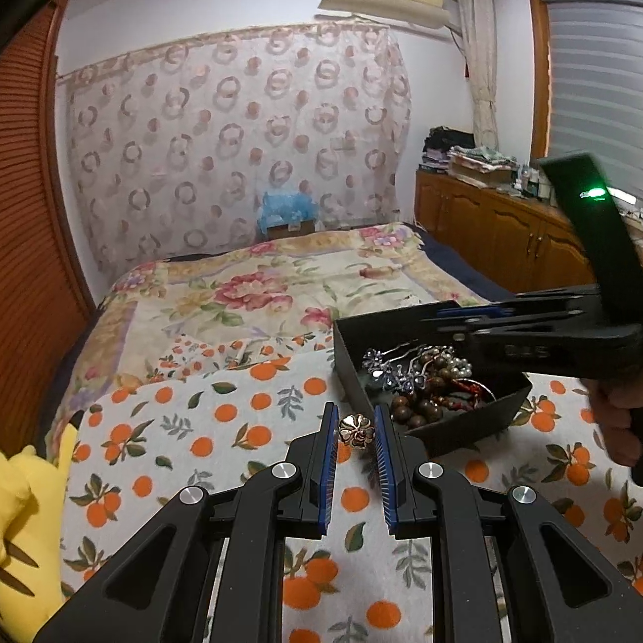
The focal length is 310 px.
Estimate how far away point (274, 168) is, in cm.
169.3
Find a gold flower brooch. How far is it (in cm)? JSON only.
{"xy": [355, 428], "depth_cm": 12.5}
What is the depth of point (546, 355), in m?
0.117
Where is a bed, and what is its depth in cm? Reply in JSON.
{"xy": [278, 292], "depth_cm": 98.6}
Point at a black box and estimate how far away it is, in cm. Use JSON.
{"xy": [466, 426], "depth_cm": 20.3}
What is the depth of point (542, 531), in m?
0.053
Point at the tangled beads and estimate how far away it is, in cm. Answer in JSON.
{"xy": [419, 403], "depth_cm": 24.1}
